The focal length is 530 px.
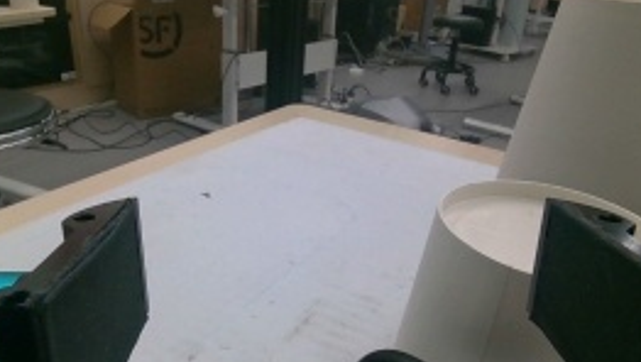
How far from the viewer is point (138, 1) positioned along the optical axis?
2.456 m

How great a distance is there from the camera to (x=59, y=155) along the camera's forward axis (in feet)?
7.031

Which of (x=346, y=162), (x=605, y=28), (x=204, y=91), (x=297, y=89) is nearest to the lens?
(x=605, y=28)

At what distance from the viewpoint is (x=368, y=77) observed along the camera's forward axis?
3.755 meters

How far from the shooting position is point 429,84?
3731mm

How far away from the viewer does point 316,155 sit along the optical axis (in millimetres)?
593

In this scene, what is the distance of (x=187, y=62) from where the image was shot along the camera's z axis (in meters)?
2.712

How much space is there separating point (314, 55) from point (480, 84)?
1.550 metres

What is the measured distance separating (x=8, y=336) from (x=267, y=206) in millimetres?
405

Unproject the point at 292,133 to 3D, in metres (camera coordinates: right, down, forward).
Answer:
(-0.035, -0.057, 0.656)

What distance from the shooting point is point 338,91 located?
3251 millimetres

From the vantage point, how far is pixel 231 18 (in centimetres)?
228.6

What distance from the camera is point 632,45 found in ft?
0.555

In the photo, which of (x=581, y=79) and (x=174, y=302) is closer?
(x=581, y=79)

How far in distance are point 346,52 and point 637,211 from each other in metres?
4.088

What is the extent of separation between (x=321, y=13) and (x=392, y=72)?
1123 mm

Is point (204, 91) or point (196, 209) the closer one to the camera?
point (196, 209)

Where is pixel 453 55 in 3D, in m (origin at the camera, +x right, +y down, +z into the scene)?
(0.886, -0.837, 3.690)

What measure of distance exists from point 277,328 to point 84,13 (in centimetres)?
273.8

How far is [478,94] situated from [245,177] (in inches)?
129.76

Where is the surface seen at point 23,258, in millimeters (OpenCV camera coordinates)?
(-213, 55, 365)

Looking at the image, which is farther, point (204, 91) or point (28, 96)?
point (204, 91)

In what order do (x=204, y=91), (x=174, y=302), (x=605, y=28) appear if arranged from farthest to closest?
(x=204, y=91) → (x=174, y=302) → (x=605, y=28)
